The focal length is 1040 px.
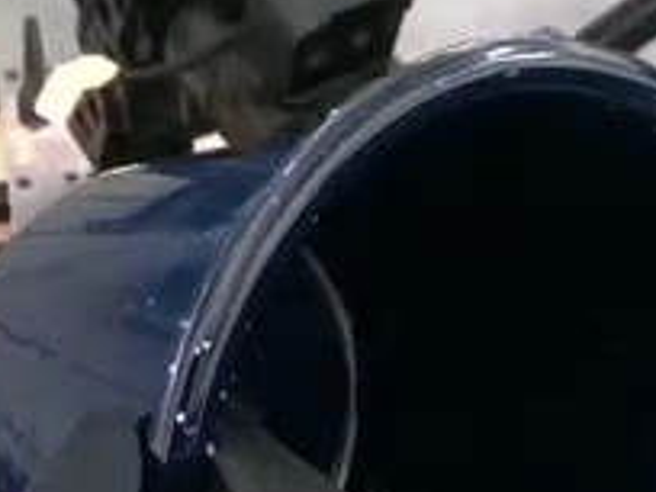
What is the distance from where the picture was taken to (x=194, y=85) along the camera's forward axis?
453 mm

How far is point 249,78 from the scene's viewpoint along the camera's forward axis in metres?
0.41

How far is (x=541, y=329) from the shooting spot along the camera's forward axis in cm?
15.8

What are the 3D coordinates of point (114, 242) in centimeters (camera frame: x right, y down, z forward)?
(-2.7, 0.0, 12.9)

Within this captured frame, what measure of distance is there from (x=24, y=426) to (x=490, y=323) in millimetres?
72

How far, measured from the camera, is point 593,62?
121mm

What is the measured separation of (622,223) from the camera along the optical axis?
144mm

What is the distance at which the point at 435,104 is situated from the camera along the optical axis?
0.11 m

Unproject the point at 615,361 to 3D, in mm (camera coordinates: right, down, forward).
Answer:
(37, 16, 152)

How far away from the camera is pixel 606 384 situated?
0.15 metres

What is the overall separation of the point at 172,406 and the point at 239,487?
13 mm

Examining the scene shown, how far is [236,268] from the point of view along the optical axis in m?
0.10

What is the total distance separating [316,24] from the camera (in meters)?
0.38

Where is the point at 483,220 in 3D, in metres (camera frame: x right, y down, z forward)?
(0.020, -0.003, 0.154)
